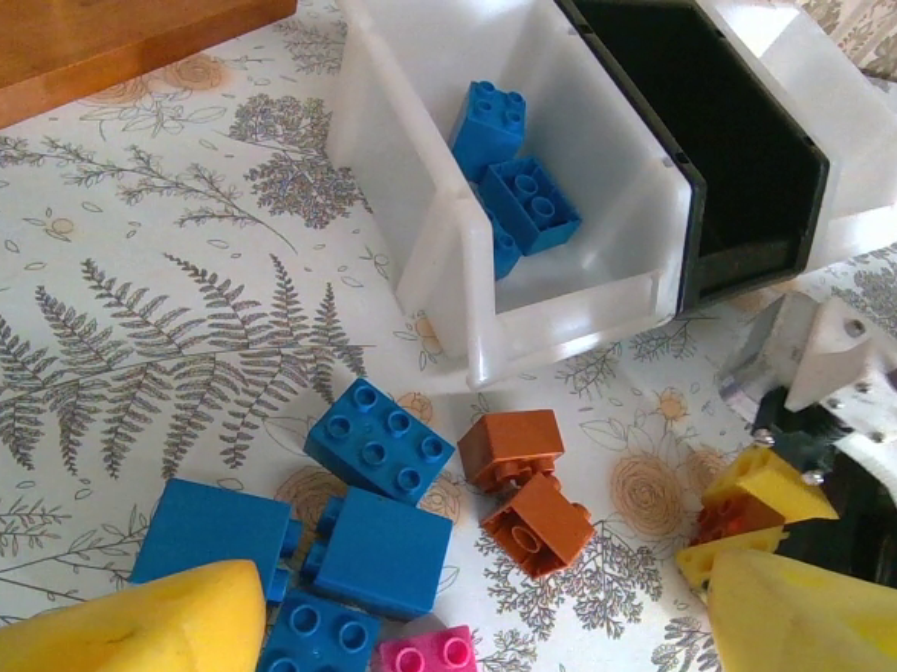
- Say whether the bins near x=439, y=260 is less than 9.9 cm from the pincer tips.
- No.
